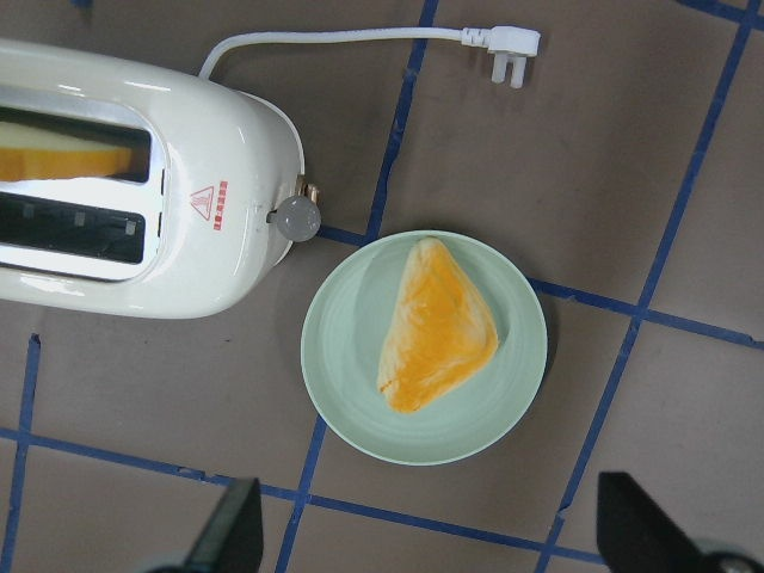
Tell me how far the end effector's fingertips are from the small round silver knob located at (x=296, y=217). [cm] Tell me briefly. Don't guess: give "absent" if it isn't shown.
Close to 17.3 cm.
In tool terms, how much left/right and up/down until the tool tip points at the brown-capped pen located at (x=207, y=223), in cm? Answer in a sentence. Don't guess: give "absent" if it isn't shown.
absent
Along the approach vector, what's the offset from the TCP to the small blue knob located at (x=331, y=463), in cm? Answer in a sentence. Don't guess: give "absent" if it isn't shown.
absent
